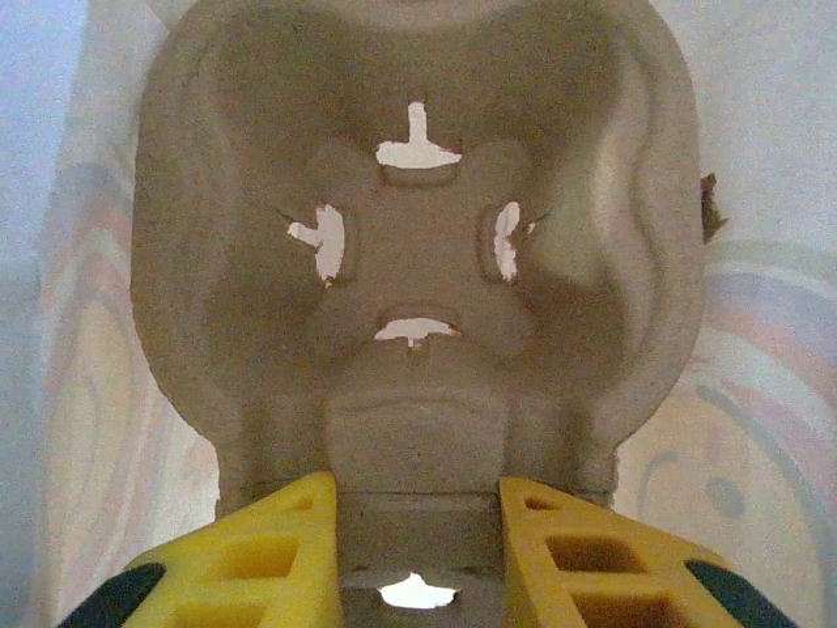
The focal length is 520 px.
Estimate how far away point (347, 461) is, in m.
0.090
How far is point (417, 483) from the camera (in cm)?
8.9
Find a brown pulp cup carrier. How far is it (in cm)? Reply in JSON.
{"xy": [419, 236], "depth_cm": 13.2}
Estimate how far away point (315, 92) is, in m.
0.116
